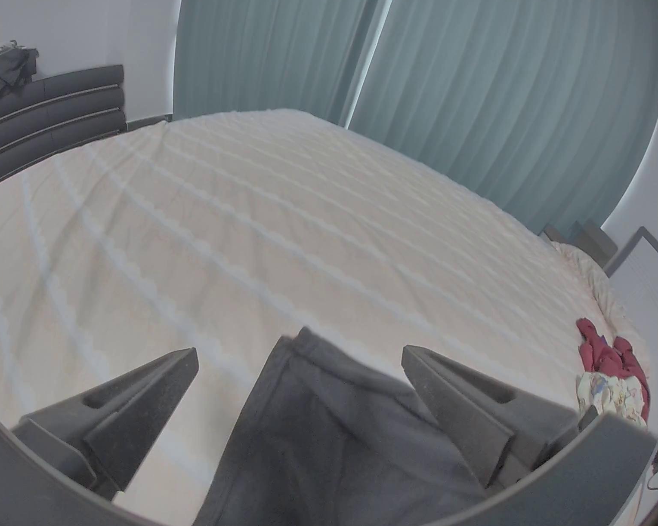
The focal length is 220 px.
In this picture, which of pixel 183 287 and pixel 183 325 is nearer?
pixel 183 325

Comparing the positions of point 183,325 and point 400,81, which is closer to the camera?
point 183,325

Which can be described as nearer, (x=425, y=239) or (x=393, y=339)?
(x=393, y=339)

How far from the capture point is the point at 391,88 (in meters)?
0.982

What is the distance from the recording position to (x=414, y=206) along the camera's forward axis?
0.500 metres

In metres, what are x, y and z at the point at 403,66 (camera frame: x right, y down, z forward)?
(0.429, -1.004, 0.884)

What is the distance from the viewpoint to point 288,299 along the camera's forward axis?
0.723 ft

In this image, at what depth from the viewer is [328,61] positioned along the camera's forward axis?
3.187 feet

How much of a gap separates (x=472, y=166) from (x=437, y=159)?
203 millimetres

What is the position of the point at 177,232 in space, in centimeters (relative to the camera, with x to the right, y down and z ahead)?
(-17.8, -3.4, 22.3)

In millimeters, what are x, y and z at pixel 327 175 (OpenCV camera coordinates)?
(-1, -191, 464)

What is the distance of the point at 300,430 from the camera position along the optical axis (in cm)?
14.0

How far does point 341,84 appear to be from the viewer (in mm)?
1033

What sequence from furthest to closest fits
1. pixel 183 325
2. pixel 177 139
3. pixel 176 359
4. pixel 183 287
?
pixel 177 139 > pixel 183 287 > pixel 183 325 > pixel 176 359

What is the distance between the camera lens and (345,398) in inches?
6.35

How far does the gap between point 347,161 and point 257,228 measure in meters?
0.404

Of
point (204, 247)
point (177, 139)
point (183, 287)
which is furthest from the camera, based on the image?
point (177, 139)

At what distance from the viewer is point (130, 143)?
0.319 meters

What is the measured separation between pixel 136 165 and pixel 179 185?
11.8cm

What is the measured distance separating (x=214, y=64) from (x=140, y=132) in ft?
4.634

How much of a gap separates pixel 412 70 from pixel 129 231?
1365mm

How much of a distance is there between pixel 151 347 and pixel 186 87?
7.128 ft

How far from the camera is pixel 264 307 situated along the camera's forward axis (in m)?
0.205
